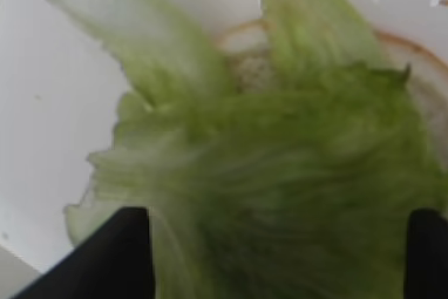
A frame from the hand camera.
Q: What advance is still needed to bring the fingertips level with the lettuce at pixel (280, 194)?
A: 0.8 centimeters ahead.
